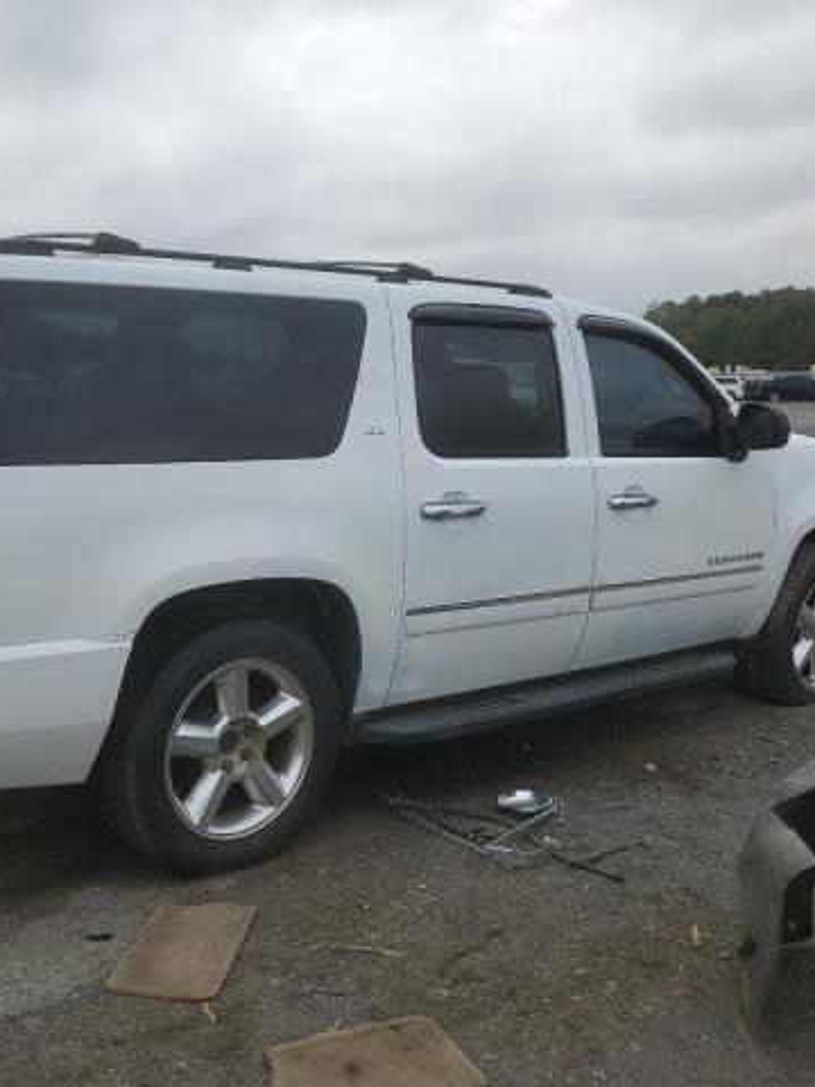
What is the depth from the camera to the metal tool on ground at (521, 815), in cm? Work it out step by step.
Edges: (486, 843), (554, 843)
Real span across the view ≈ 24.0 cm
Span in pixels = 554 − 486 = 68 px
Focal length ≈ 1240 px
Depth = focal length × real span / span in pixels = 1240 × 24.0 / 68 = 437.6 cm
